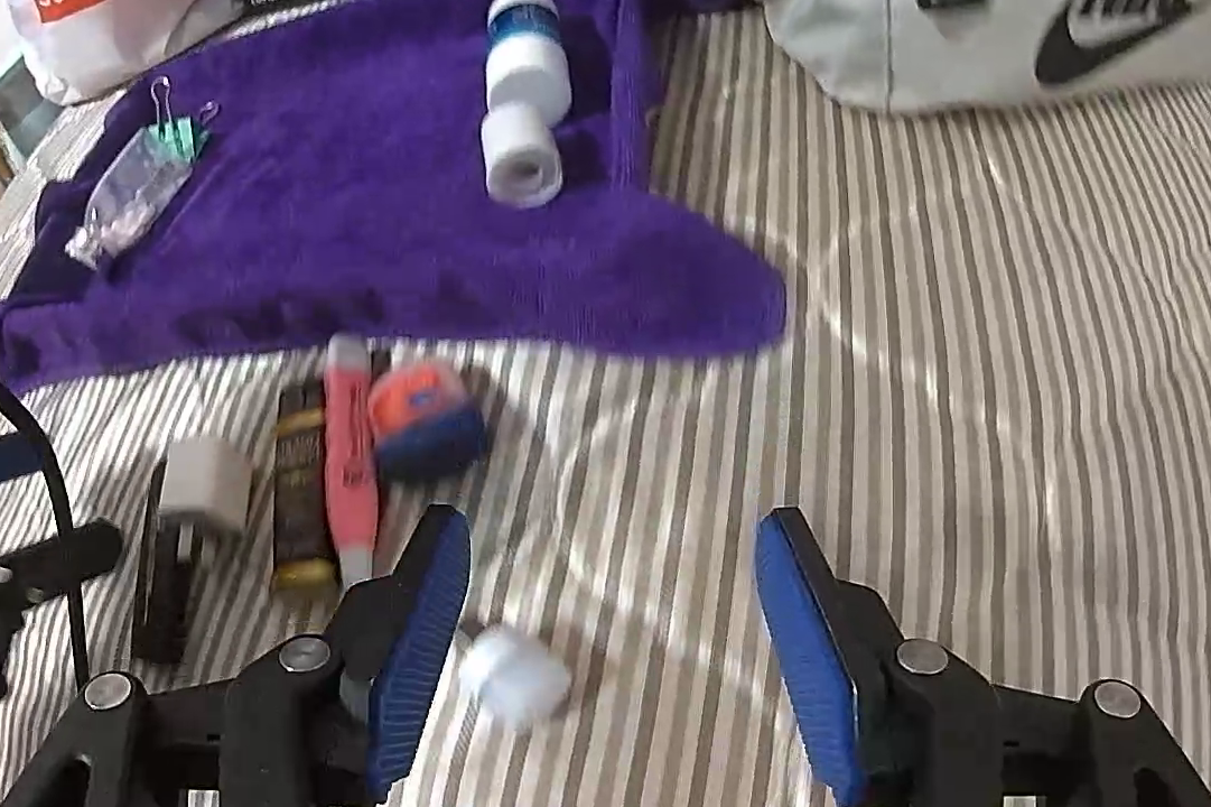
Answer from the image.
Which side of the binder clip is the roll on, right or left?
Right.

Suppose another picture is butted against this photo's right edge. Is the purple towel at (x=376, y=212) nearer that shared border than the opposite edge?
No.

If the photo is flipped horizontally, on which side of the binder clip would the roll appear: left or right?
Left.

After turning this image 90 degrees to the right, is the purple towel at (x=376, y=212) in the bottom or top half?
Top.

